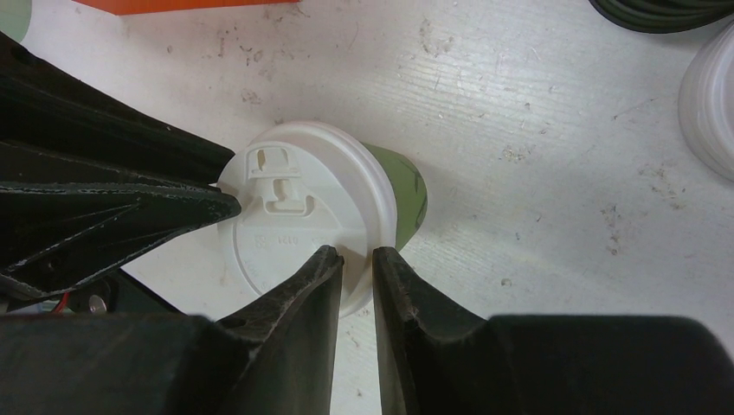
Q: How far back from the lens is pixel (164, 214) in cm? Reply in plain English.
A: 14.6 cm from the camera.
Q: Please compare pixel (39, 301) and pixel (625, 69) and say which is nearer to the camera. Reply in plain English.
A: Closer: pixel (39, 301)
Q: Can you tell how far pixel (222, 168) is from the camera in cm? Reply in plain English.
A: 16.8 cm.
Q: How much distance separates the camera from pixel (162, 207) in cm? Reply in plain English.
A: Roughly 14.2 cm from the viewpoint.
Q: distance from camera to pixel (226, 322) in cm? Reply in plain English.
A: It's about 7.4 cm away.
